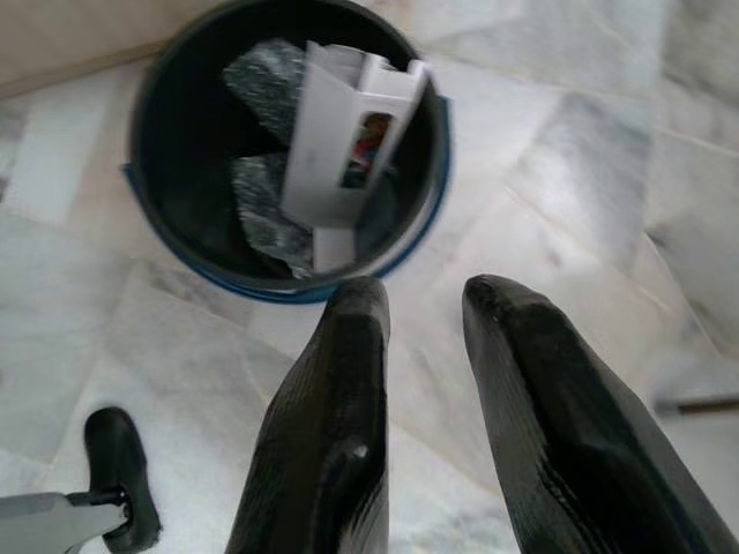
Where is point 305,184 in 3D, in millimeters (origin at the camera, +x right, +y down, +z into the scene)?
(-78, -109, 580)

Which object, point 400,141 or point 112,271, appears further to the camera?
point 112,271

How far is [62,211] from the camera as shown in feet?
2.337

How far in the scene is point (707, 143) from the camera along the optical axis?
722 mm

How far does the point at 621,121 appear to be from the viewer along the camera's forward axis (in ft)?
2.383

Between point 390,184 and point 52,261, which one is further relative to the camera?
point 52,261

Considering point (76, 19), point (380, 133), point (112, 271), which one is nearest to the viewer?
point (380, 133)

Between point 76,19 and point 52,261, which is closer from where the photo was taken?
point 76,19

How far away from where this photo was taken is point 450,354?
673 millimetres

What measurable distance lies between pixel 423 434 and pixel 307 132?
43.0 centimetres

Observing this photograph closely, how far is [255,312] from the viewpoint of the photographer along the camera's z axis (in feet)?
2.230

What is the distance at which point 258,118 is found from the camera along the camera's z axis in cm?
58.1

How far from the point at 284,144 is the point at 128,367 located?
38.7cm

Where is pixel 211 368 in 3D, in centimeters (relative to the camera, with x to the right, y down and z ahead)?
(-22.3, 13.6, 66.9)

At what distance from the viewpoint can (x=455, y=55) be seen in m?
0.740

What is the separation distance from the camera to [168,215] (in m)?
0.456

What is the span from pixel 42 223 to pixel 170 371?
0.305 m

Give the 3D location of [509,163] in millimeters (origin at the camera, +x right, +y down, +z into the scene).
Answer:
(215, -167, 716)

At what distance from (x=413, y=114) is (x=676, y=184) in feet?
1.607

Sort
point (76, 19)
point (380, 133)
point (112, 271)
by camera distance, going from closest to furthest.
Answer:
point (380, 133), point (76, 19), point (112, 271)

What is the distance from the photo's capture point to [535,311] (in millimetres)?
73

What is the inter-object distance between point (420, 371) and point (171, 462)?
0.369m

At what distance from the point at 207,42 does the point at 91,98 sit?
1.346ft
